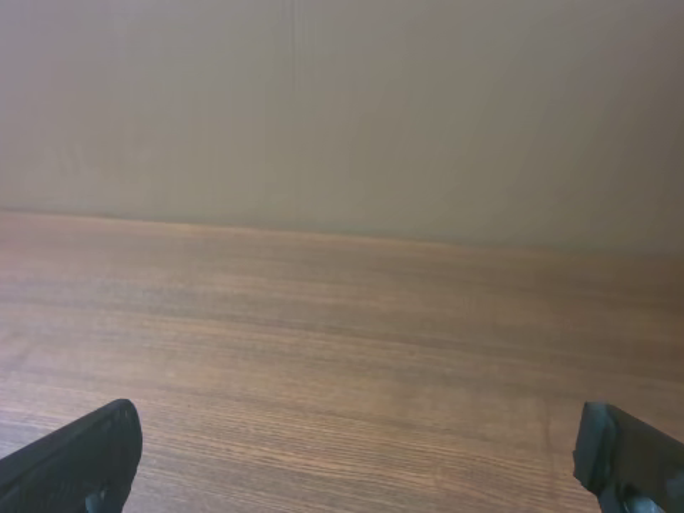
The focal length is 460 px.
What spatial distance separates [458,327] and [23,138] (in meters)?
0.69

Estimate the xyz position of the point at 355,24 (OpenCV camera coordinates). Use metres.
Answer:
(0.017, -0.275, 0.546)

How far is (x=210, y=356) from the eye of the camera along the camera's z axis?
41.5 cm

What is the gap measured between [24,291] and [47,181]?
276 millimetres

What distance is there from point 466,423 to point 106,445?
0.30m

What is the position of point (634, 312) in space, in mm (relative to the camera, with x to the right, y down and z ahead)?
(304, 58, 461)

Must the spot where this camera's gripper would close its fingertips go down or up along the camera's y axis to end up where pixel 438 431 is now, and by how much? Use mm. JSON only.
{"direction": "down", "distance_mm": 92}

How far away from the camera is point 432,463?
0.30m

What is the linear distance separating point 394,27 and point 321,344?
375 mm

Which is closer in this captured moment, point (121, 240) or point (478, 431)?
point (478, 431)

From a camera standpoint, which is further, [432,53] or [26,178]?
[26,178]

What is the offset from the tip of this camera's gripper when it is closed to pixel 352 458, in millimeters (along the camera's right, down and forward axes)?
(3, 102, 217)

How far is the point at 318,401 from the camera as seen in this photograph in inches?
14.23

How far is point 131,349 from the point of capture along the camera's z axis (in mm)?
427

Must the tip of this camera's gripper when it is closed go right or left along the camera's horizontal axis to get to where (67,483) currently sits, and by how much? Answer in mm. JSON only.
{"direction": "left", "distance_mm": 47}

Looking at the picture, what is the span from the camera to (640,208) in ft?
1.84

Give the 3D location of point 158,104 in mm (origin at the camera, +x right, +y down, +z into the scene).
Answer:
(-249, -207, 641)

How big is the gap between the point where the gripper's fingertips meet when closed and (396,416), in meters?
0.27

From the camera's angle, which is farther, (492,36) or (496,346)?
(492,36)

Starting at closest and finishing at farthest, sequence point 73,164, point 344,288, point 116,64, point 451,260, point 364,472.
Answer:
1. point 364,472
2. point 344,288
3. point 451,260
4. point 116,64
5. point 73,164

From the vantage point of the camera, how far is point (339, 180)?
2.076 ft

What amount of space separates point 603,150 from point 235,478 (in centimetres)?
53.3

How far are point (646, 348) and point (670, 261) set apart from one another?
222mm

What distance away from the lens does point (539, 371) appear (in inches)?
15.12

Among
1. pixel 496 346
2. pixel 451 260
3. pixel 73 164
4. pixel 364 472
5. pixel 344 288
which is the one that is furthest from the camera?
pixel 73 164

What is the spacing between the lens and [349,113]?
1.944 ft

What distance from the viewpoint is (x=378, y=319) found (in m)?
0.46
